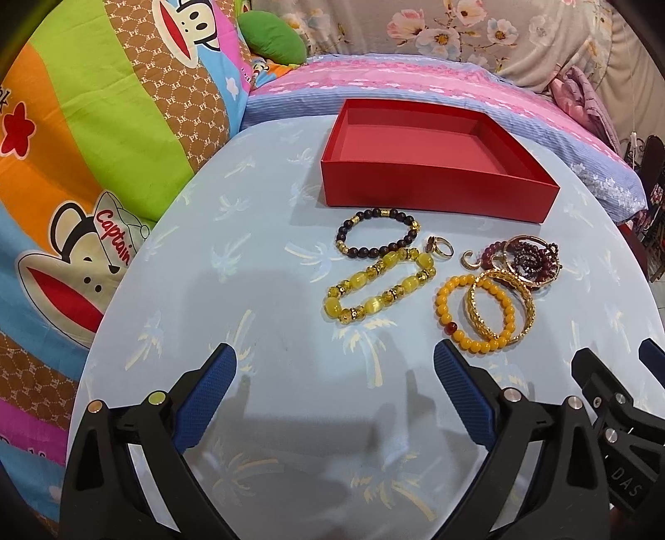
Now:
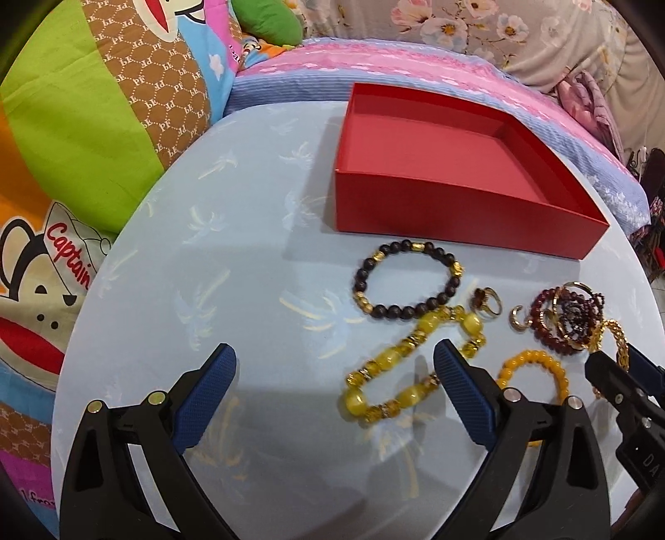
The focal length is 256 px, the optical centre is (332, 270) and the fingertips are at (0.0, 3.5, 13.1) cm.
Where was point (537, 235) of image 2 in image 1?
[494, 201]
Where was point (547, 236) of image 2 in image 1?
[504, 202]
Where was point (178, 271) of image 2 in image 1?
[211, 236]
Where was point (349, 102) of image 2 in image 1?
[340, 114]
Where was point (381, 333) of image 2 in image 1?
[355, 266]
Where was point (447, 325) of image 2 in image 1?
[405, 262]
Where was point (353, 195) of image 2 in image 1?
[337, 178]
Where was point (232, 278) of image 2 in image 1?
[252, 238]
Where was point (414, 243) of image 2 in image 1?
[382, 210]
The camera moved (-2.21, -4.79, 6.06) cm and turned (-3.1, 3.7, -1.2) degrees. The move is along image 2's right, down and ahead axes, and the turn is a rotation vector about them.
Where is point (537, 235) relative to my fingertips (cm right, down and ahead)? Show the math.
Match in image 1: (494, 201)
Lens distortion: too large to triangulate
Depth by eye ≈ 14.6 cm
Right of the camera ≈ 15.4 cm
Down from the camera ≈ -2.6 cm
From the fingertips = (right, down, depth) - fingertips = (15.4, -2.6, 14.6) - (0.0, 3.5, 13.1) = (15.4, -6.1, 1.5) cm
Between the fingers? no
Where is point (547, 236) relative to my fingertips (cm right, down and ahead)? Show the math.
Match in image 1: (504, 202)
Lens distortion: too large to triangulate
Depth by eye ≈ 14.5 cm
Right of the camera ≈ 16.6 cm
Down from the camera ≈ -2.6 cm
From the fingertips = (right, down, depth) - fingertips = (16.6, -2.6, 14.5) - (0.0, 3.5, 13.1) = (16.6, -6.1, 1.4) cm
Between the fingers? no
